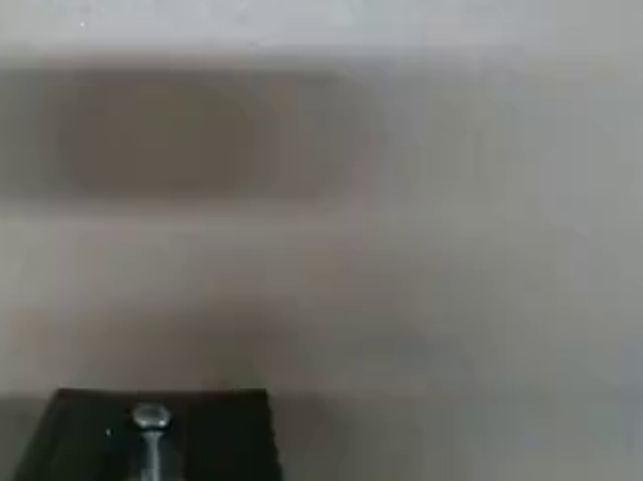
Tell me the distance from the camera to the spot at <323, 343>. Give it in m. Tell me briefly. Looks like 0.166 m.
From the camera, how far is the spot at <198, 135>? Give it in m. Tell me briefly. About 0.152 m.
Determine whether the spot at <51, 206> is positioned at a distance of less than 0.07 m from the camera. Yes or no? no
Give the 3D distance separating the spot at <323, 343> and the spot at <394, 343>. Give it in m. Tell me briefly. My estimate is 0.015 m.
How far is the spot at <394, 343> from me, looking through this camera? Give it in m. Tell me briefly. Roughly 0.168 m.
